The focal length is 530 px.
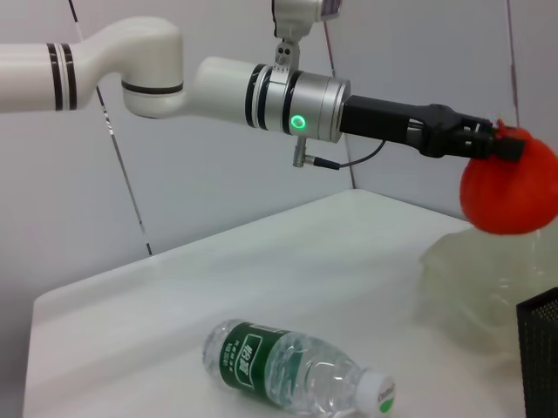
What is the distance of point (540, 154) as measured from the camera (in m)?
0.443

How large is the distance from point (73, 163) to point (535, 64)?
0.676 meters

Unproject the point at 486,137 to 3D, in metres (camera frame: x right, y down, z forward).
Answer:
(0.167, -0.061, 0.441)

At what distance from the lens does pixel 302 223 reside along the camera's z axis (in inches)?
35.66

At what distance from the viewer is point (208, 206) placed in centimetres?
95.1

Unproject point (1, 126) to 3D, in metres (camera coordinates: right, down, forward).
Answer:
(-0.428, -0.126, 0.804)

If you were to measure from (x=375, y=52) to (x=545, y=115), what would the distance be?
1.045 feet

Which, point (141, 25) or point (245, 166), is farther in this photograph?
point (245, 166)

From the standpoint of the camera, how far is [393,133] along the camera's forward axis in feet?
1.528

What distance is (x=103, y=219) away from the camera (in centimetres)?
89.1

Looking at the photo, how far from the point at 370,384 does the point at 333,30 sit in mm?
694

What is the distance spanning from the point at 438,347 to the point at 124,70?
38.3 centimetres

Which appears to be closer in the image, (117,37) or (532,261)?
(117,37)

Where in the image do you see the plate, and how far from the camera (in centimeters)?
(471,269), 56.7 centimeters

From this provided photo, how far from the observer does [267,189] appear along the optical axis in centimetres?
98.0

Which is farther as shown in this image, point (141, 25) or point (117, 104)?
point (117, 104)

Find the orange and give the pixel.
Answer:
(506, 186)

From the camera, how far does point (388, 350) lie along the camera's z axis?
0.504 m

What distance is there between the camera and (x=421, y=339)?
1.681 ft
